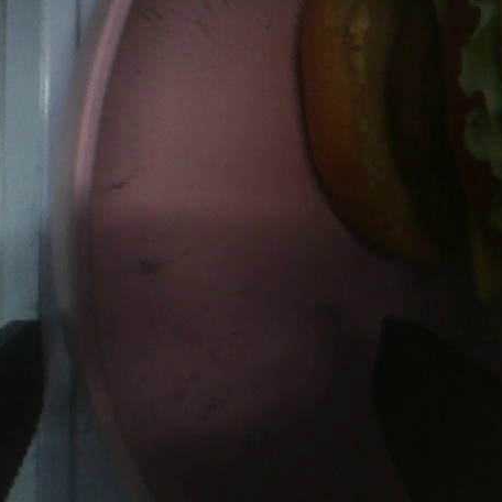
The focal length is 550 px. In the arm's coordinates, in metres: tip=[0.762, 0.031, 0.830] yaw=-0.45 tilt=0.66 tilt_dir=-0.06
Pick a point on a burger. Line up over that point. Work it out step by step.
Burger: pixel (430, 69)
Going straight down, the gripper lands at: (168, 337)
Offset right in the picture ≈ 0.057 m
Offset up in the picture ≈ 0.065 m
Picture right, in the arm's axes = (cos(yaw), sin(yaw)) = (cos(-0.45), sin(-0.45)) = (0.900, -0.435)
Picture up, in the arm's axes = (-sin(yaw), cos(yaw)) = (0.435, 0.900)
Move = offset right * picture right + offset up * picture up = 0.057 * (0.900, -0.435) + 0.065 * (0.435, 0.900) = (0.080, 0.034) m
Target = tip + move = (0.762, 0.031) + (0.080, 0.034) = (0.842, 0.065) m
Length of the move = sqrt(0.080^2 + 0.034^2) = 0.087 m
Lined up already (within 0.02 m)? 0.087 >= 0.02, so no
